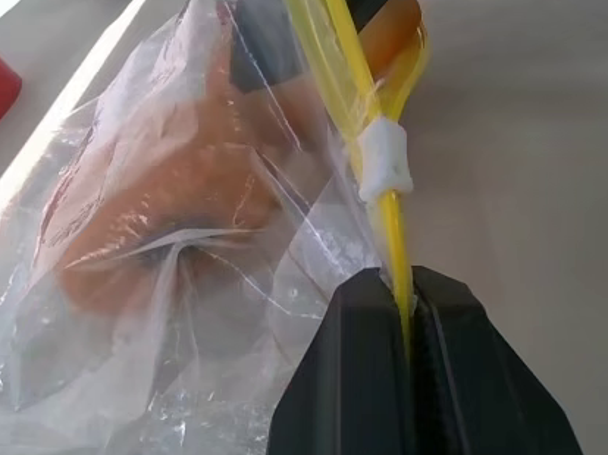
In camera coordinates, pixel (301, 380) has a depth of 70 millimetres.
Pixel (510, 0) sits 201 millimetres from the camera.
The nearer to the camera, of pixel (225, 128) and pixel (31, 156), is pixel (225, 128).
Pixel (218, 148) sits 159 millimetres from the camera.
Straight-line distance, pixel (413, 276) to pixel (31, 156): 306 millimetres.
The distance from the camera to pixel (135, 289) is 162 millimetres.
